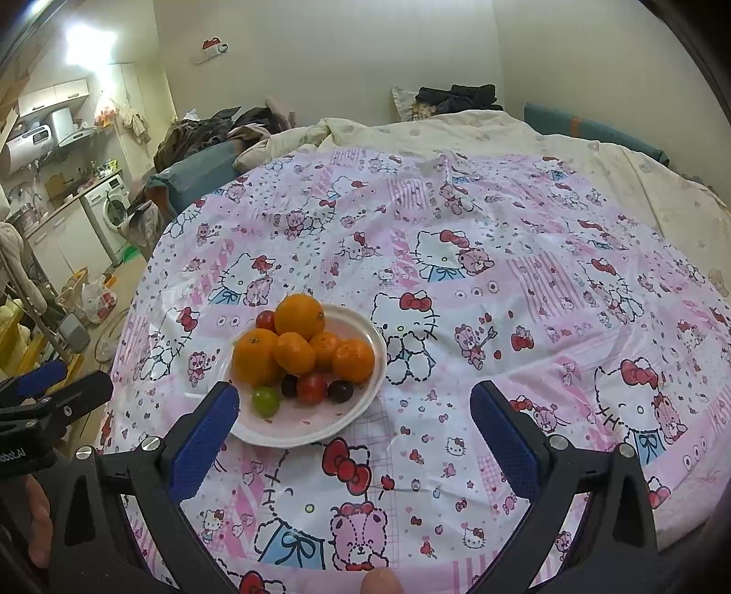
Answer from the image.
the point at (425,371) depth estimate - 27.3cm
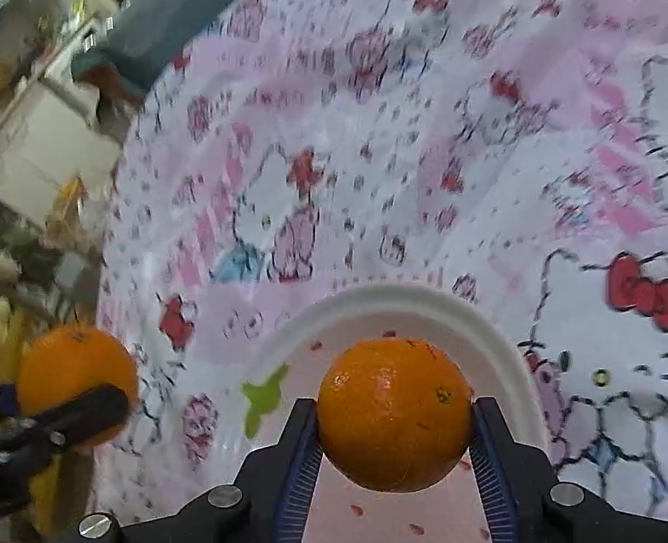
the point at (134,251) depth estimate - 47.3cm
